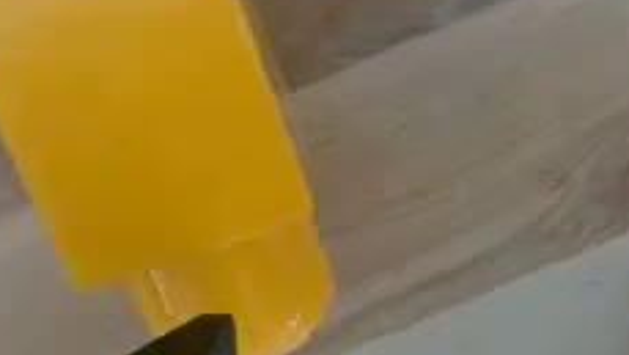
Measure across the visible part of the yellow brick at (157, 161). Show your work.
Real size ~ 3.1 cm
Edge pixels: (34, 204), (283, 119)
Size in the image = sqrt((283 - 34)**2 + (204 - 119)**2) = 263 px
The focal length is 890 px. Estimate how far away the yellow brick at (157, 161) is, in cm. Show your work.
Distance = focal length * real size / size in the image = 890 * 3.1 / 263 = 10.5 cm
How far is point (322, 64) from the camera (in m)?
0.134
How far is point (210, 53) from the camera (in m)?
0.100
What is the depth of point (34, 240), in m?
0.137
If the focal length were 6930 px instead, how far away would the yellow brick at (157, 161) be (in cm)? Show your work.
Distance = focal length * real size / size in the image = 6930 * 3.1 / 263 = 81.7 cm
